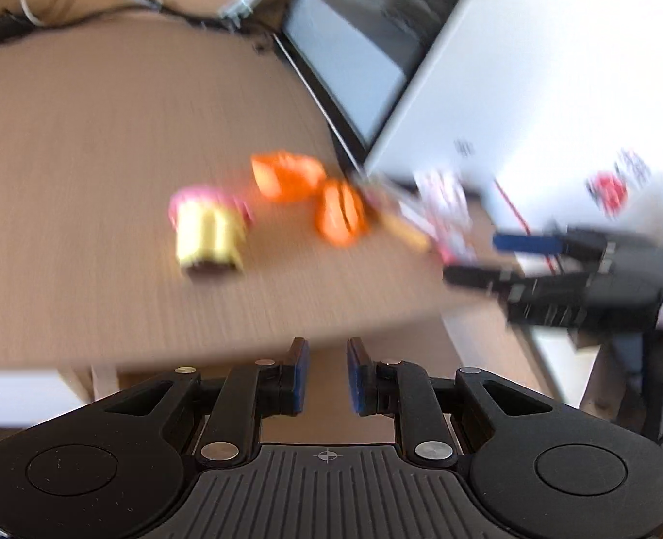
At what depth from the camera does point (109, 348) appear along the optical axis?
17.6 cm

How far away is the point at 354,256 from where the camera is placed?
0.963 feet

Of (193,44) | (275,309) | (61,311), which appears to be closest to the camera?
(61,311)

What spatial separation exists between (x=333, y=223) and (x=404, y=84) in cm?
12.9

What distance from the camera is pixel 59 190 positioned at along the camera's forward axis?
0.21m

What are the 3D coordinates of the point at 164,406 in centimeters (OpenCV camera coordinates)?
(-3.8, 3.1, 7.1)

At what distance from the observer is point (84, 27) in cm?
36.0

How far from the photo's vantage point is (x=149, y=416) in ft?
0.22

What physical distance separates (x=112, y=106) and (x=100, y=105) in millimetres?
14

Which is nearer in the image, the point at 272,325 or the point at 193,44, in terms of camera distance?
the point at 272,325

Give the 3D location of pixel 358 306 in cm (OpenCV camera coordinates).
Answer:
(2.0, 2.8, 26.7)

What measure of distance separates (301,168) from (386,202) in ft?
0.26

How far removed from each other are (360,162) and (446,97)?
0.329ft

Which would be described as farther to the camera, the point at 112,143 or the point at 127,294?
the point at 112,143

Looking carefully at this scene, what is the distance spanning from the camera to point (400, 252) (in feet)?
1.05

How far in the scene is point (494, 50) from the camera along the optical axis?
22.7 cm

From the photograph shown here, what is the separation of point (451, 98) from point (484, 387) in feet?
0.85

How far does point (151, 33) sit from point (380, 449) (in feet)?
1.95

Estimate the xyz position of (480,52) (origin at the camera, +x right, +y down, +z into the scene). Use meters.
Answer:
(0.118, -0.171, 0.227)

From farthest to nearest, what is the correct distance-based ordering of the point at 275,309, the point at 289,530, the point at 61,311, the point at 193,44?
the point at 193,44 → the point at 275,309 → the point at 61,311 → the point at 289,530

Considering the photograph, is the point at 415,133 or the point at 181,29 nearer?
the point at 415,133

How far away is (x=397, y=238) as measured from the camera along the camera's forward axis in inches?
12.91

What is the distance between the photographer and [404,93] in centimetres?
25.6
